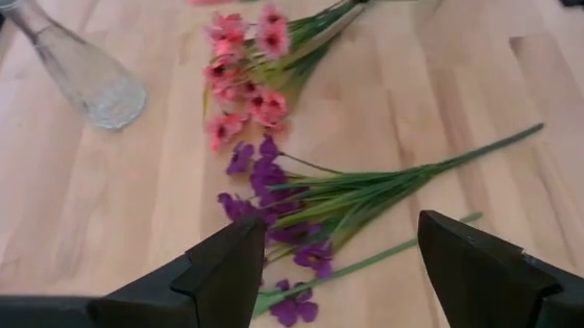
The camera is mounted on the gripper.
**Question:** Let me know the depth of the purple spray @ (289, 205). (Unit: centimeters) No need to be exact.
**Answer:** 28 centimeters, roughly.

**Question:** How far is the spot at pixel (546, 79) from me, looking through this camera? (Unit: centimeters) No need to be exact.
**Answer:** 32 centimeters, roughly.

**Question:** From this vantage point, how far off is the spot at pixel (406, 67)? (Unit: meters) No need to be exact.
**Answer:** I'd estimate 0.36 meters.

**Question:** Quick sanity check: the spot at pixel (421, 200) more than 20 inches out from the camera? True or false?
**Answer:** False

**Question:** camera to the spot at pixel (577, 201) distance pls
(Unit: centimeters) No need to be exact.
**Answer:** Roughly 27 centimeters.

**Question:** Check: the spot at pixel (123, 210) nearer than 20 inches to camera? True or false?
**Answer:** True

